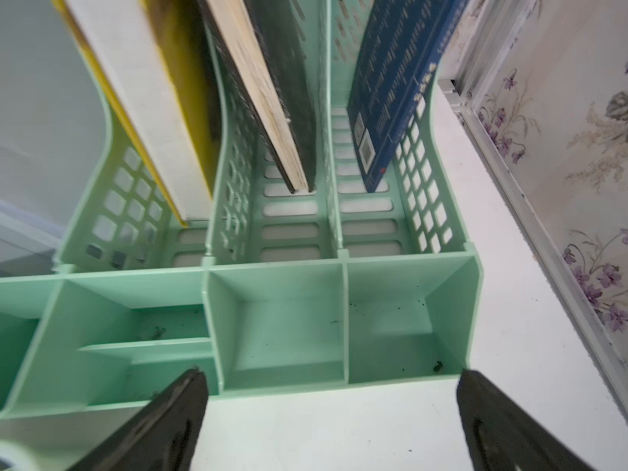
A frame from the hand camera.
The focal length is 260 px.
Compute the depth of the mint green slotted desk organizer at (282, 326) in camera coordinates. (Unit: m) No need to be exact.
0.20 metres
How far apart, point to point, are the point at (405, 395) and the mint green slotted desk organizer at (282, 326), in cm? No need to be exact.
11 centimetres
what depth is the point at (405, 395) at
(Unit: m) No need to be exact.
0.20 metres
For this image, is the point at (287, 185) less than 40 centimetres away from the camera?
Yes
